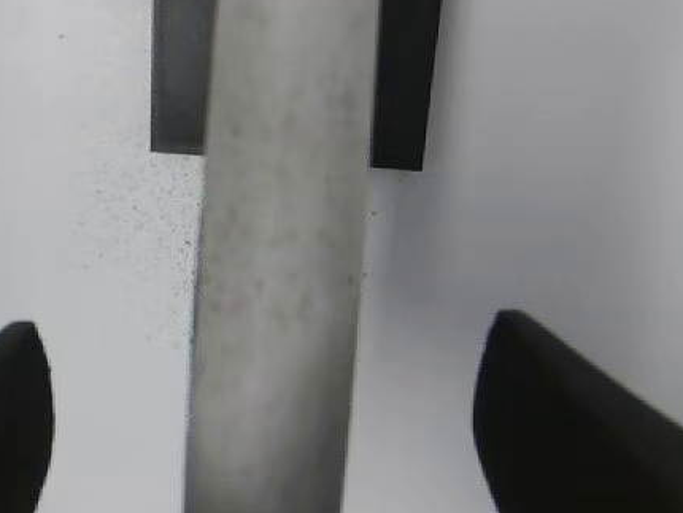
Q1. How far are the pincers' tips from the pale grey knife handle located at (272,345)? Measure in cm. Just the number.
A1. 3.2

